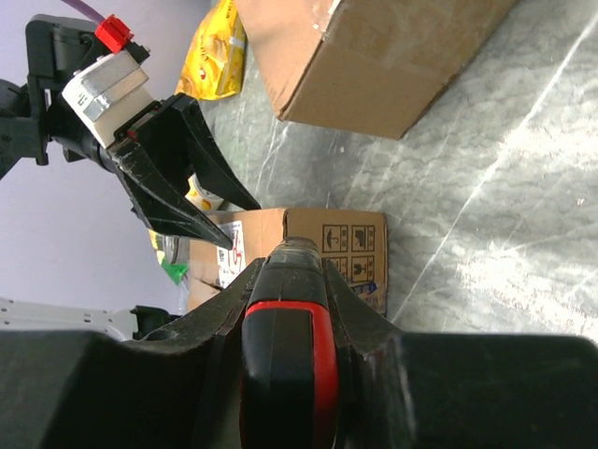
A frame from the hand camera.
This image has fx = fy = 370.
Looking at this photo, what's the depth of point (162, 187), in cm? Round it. 30 centimeters.
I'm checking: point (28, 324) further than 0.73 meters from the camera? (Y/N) N.
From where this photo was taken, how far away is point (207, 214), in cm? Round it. 39 centimeters.
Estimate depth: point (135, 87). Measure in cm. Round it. 26 centimeters.
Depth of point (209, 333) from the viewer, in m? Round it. 0.08 meters.
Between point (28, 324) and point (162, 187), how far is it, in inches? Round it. 12 inches.
